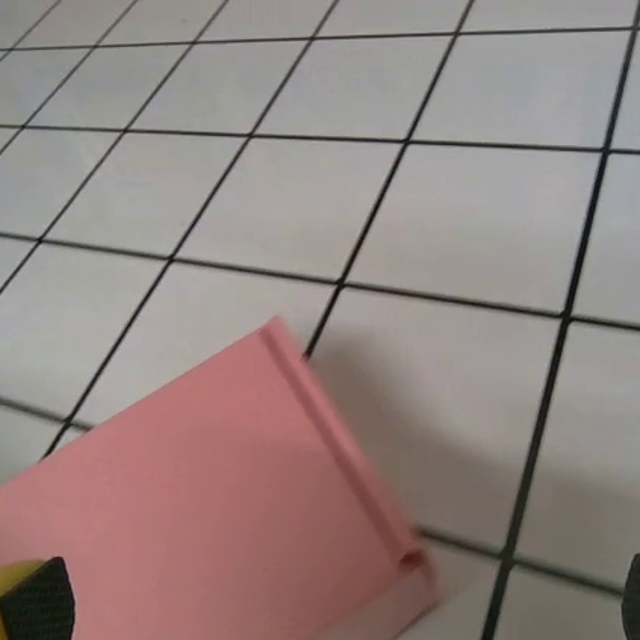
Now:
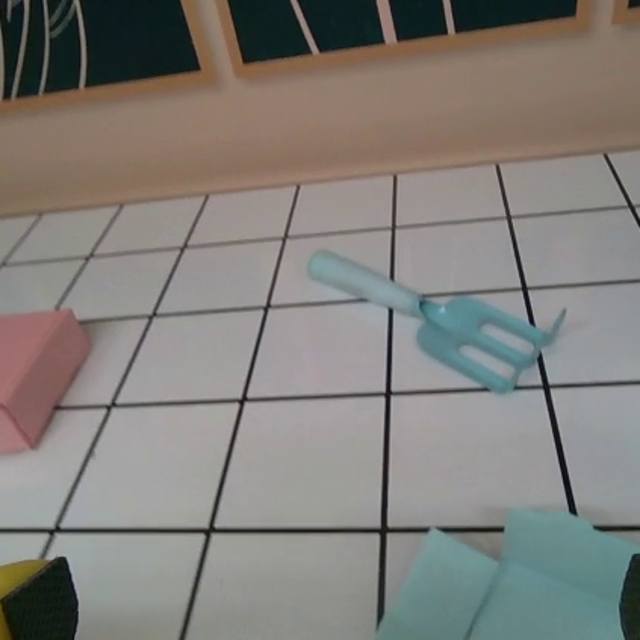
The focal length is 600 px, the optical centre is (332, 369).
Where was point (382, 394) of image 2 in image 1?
out of view
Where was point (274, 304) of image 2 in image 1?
[619, 147]
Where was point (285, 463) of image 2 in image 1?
out of view
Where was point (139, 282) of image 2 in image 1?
[386, 84]
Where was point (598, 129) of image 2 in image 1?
out of view
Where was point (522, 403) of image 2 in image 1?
out of view
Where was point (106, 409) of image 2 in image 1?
[332, 287]
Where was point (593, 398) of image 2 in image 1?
out of view
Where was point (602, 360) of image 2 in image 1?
out of view
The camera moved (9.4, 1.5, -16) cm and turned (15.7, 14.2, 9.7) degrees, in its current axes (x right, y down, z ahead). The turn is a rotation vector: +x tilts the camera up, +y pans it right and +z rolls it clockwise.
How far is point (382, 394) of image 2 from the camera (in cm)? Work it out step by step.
Same point in image 1: out of view, so can't triangulate
Depth by eye ≈ 39.5 cm
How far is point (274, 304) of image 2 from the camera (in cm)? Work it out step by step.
Same point in image 1: (619, 147)
Lens distortion: small
With the camera's turn undone = (619, 147) rotated by (-15.7, -14.2, -9.7) degrees = (418, 303)
Shift in x = 418 − 274 = 144 px
Pixels from centre = 418 − 332 = 86 px
Depth = (focal length × move right − pixels from centre × move ahead) ÷ shift = (600 × 9.4 − 86 × (-16)) ÷ 144 = (5640 − (-1376)) ÷ 144 = 7016 ÷ 144 = 48.7 cm
